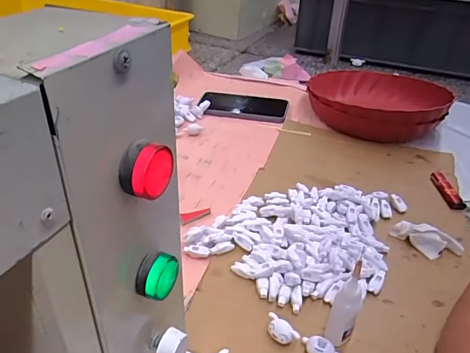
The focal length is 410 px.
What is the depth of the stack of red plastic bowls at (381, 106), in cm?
75.9
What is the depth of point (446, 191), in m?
0.563
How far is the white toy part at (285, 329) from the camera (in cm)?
36.5
